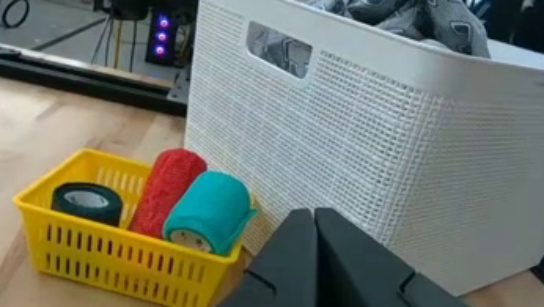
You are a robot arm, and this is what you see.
The spot at pixel column 82, row 271 is at a depth of 35 cm.
The camera is separated from the spot at pixel column 420, row 214 by 38 cm.
The distance of the spot at pixel column 206, row 52 from the spot at pixel column 294, row 16 is about 13 cm.
From the lens, the spot at pixel column 497, row 95 is about 35 cm away.
As far as I can tell, the spot at pixel column 206, row 52 is 49 cm from the camera.
The z-distance from the camera to the spot at pixel column 470, row 93 is 33 cm.
